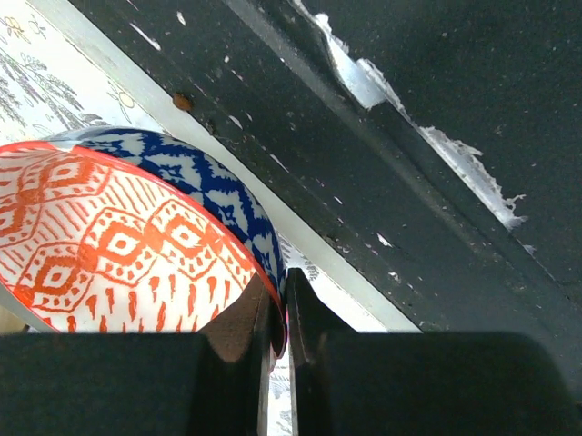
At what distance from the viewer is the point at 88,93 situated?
196 millimetres

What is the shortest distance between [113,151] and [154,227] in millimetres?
63

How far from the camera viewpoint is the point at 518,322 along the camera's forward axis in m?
0.175

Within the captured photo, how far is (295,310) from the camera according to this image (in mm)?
99

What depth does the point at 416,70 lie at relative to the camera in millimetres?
118

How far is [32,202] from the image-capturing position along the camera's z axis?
14.0cm

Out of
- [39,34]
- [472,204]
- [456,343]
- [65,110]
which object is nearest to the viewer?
[456,343]

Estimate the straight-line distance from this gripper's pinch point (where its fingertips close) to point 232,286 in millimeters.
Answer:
24

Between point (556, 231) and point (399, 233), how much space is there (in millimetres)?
57

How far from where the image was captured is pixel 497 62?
10.7cm

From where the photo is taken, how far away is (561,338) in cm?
17.0

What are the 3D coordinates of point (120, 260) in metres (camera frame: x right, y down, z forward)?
(-0.073, 0.018, 0.166)

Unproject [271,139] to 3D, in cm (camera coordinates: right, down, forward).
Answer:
(-0.8, -3.3, 16.4)

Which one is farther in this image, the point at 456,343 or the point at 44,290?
the point at 44,290

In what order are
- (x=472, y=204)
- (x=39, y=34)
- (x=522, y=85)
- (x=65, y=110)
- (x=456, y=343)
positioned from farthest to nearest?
(x=65, y=110) → (x=39, y=34) → (x=472, y=204) → (x=522, y=85) → (x=456, y=343)

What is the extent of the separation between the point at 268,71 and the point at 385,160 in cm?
5.4

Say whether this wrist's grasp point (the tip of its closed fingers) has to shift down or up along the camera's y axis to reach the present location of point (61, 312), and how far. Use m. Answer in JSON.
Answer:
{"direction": "down", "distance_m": 0.019}

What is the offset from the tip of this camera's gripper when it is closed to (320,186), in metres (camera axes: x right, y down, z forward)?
(0.016, -0.034, 0.022)

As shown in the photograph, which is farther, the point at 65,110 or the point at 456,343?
the point at 65,110

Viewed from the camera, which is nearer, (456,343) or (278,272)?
(456,343)

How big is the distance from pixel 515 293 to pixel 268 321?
0.398ft

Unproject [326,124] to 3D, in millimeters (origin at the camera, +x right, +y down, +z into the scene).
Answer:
(13, -35, 148)

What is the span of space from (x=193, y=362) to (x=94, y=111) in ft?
0.678

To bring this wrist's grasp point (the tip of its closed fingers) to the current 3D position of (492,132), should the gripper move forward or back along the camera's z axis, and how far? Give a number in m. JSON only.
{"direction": "back", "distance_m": 0.029}

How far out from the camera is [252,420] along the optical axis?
0.199 feet

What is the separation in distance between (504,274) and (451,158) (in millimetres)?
61

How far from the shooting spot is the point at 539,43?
100mm
